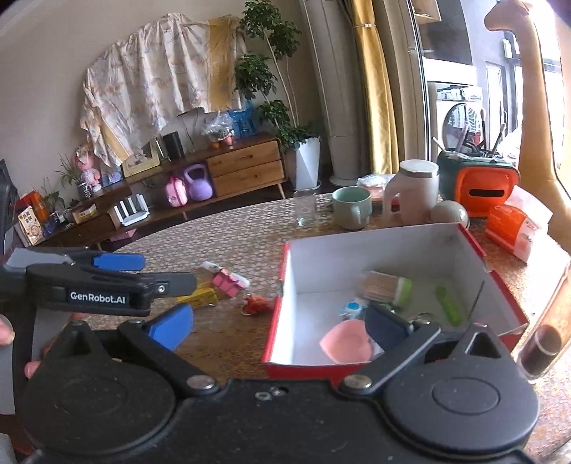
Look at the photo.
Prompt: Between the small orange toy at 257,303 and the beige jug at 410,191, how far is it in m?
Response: 0.366 metres

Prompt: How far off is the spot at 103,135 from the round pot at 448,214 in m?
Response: 2.168 metres

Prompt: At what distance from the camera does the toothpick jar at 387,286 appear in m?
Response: 0.357 metres

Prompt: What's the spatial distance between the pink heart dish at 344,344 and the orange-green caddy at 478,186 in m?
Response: 0.440 metres

